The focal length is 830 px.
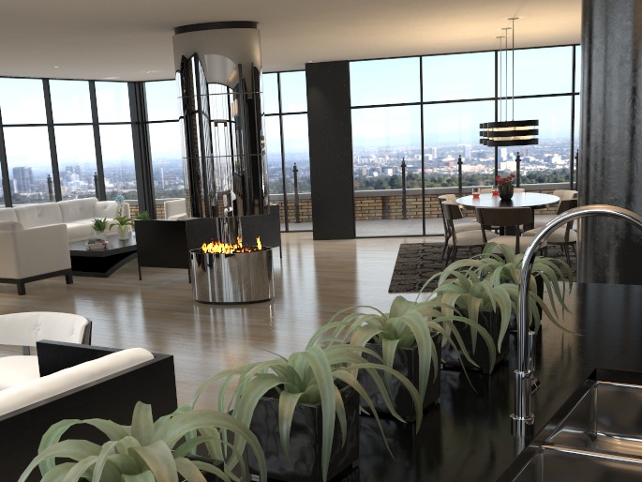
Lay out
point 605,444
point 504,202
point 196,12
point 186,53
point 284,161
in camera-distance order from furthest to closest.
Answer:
1. point 284,161
2. point 504,202
3. point 186,53
4. point 196,12
5. point 605,444

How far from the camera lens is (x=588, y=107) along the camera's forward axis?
12.7 ft

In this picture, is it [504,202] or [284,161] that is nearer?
[504,202]

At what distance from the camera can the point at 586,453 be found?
1515 mm

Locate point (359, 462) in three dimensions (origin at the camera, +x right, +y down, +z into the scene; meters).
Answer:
(0.07, 0.39, 1.42)

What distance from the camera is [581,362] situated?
1989 mm

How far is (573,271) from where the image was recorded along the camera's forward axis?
928 centimetres

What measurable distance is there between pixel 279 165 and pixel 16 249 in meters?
6.01

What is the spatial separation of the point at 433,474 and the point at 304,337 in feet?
18.1

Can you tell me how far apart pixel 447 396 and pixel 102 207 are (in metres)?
12.1

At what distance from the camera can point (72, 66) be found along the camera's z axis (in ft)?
37.2

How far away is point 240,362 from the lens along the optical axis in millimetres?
6145

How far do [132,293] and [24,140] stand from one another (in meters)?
4.58

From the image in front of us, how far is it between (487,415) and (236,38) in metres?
6.88

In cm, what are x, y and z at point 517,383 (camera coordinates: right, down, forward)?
(37, 27, 156)

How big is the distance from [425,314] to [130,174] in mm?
13435

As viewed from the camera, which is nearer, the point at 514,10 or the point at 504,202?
the point at 514,10

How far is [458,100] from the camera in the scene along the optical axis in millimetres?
12792

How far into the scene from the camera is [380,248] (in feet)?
39.2

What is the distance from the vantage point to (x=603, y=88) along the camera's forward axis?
3800 mm

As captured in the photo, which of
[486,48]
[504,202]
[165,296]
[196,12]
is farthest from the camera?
[486,48]

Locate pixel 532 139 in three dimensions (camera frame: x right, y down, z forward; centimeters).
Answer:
(224, -107, 902)
